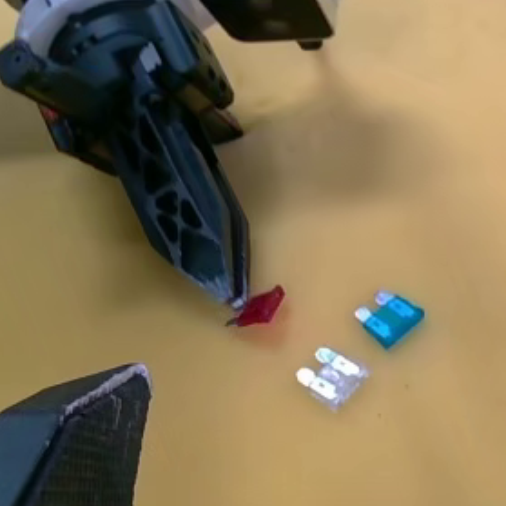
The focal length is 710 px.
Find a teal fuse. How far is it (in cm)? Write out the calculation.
Position in the image: (392, 320)
Edge pixels: (375, 303), (409, 334)
Apparent size = √((409 − 375)² + (334 − 303)²) = 46 px
Real size ≈ 1.5 cm
Distance = focal length × real size ÷ apparent size = 710 × 1.5 ÷ 46 = 23.2 cm
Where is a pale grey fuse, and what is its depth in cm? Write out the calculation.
Position in the image: (330, 379)
Edge pixels: (317, 363), (354, 393)
Apparent size = √((354 − 317)² + (393 − 363)²) = 48 px
Real size ≈ 1.6 cm
Distance = focal length × real size ÷ apparent size = 710 × 1.6 ÷ 48 = 23.7 cm
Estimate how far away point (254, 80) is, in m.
0.32
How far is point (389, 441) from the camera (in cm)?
21.8
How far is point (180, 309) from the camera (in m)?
0.25
